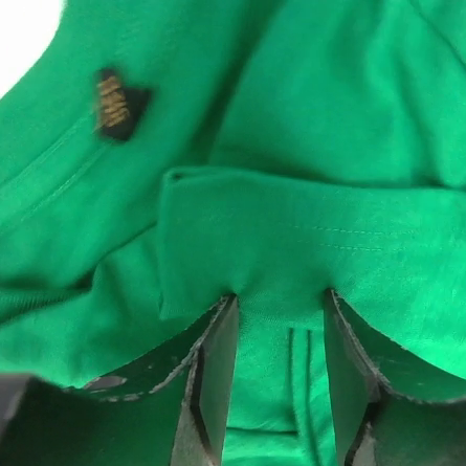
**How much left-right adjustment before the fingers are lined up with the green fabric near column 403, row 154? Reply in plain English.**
4.5 centimetres to the right.

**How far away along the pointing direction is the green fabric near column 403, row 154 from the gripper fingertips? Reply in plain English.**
4.0 centimetres more.

